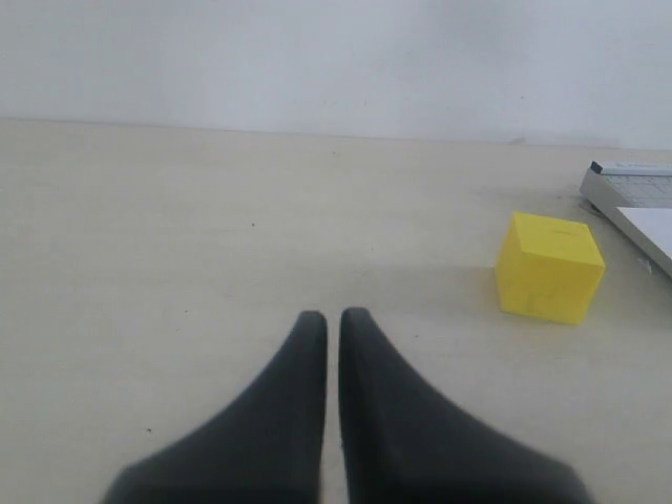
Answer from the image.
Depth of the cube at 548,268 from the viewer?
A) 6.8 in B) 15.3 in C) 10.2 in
B) 15.3 in
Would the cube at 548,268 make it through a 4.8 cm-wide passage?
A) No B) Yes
A) No
